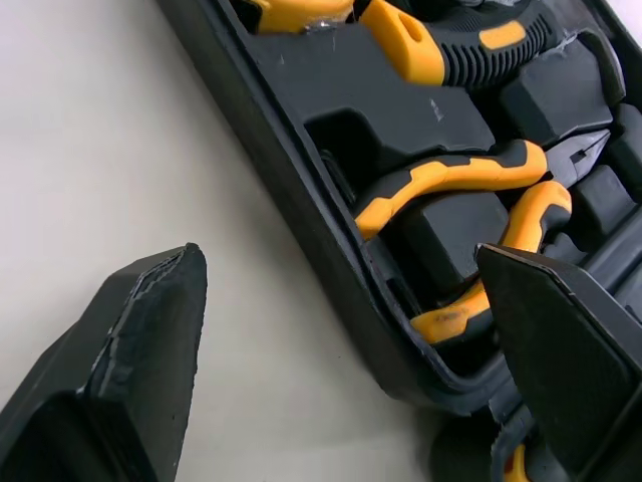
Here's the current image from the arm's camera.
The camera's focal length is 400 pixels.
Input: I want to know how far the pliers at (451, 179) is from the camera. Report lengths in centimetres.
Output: around 12.3 centimetres
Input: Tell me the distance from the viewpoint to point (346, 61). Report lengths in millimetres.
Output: around 122 millimetres
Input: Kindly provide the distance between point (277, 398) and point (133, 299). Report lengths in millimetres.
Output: around 56 millimetres
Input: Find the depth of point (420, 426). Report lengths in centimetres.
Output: around 12.1 centimetres
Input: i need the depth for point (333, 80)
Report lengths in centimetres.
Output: around 11.6 centimetres
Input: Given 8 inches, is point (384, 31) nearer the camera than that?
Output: yes
